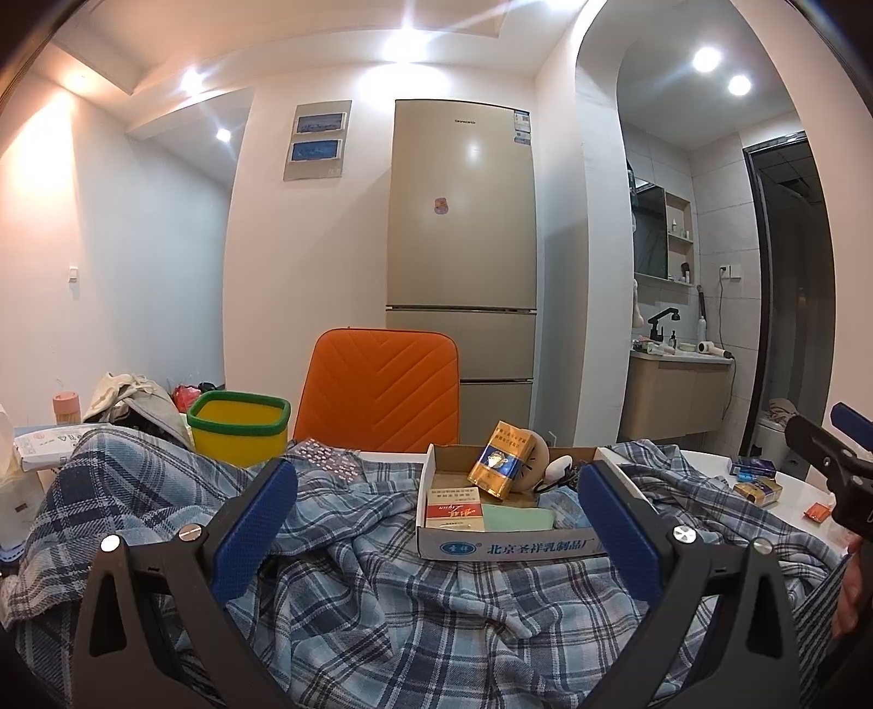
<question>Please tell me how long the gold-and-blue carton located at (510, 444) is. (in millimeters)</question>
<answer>85mm</answer>
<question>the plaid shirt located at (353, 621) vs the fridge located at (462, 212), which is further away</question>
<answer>the fridge</answer>
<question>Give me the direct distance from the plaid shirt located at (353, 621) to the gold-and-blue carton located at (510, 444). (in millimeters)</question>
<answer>266mm</answer>
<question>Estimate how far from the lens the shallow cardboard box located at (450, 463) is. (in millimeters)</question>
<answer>438mm</answer>
